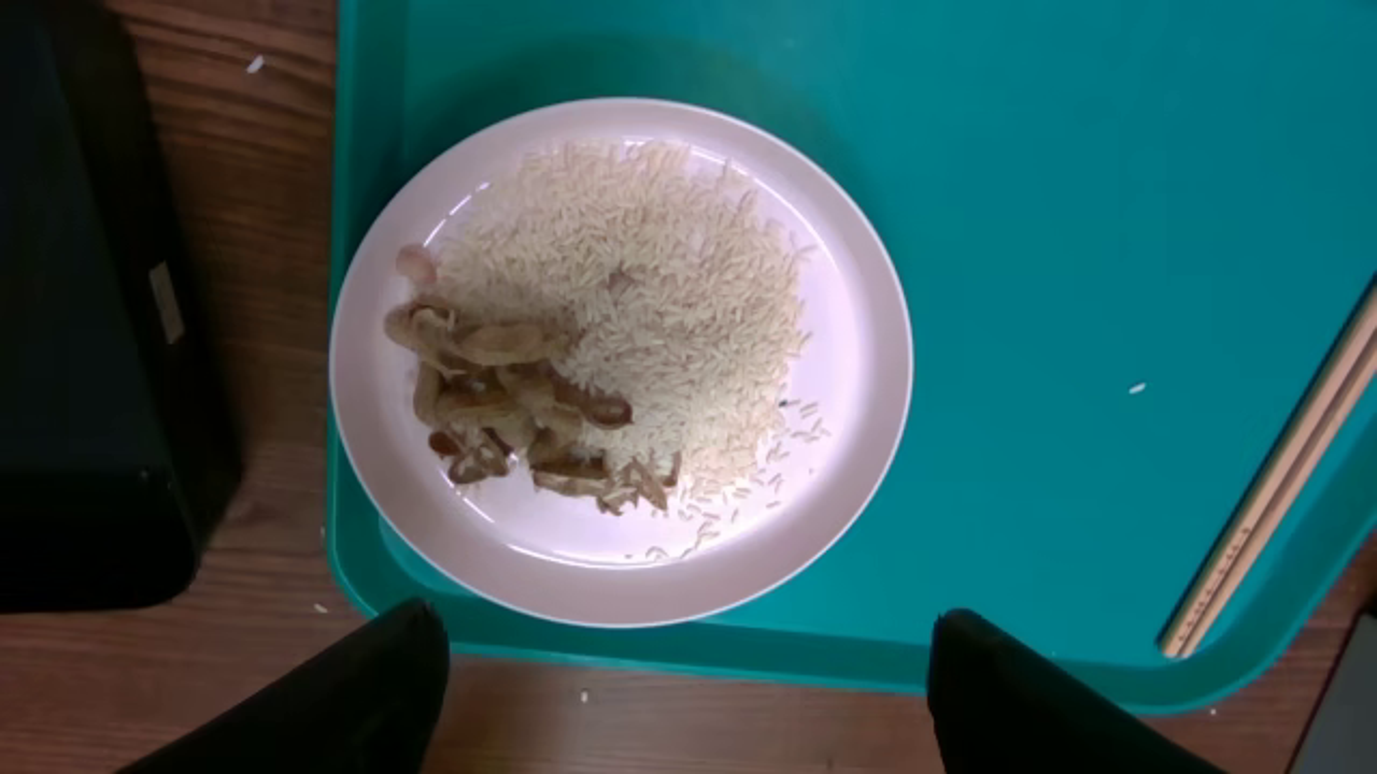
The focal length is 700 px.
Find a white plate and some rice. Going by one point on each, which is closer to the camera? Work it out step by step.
White plate: at (562, 560), depth ≈ 26.5 cm
Rice: at (618, 248), depth ≈ 21.4 cm
Depths: 21.4 < 26.5
Closer to the camera: rice
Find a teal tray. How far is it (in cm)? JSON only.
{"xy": [1102, 158], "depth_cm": 22.8}
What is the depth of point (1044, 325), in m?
0.251
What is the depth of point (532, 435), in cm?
22.9
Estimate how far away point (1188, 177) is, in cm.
23.4
